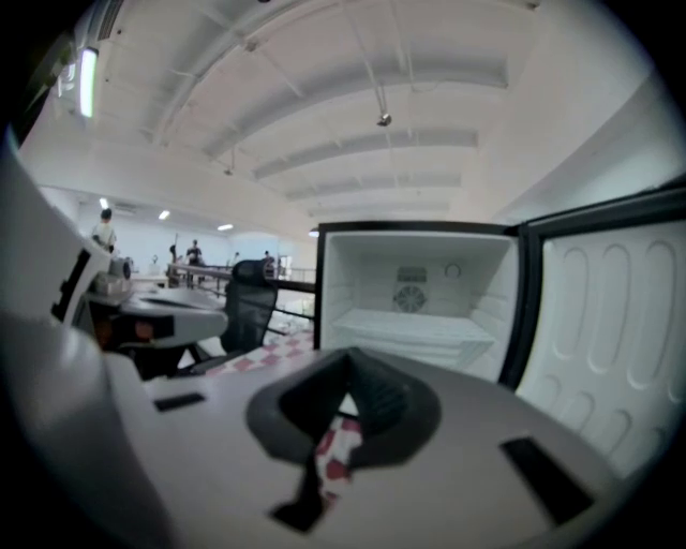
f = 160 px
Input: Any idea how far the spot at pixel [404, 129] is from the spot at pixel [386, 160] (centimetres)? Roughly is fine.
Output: 84 centimetres
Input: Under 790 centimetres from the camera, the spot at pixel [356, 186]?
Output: yes
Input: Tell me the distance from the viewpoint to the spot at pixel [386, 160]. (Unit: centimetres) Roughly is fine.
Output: 299 centimetres
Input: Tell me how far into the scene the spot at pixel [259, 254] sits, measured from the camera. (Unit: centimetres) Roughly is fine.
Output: 492 centimetres
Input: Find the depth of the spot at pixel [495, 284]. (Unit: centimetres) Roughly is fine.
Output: 26 centimetres
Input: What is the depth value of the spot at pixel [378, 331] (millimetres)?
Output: 317 millimetres
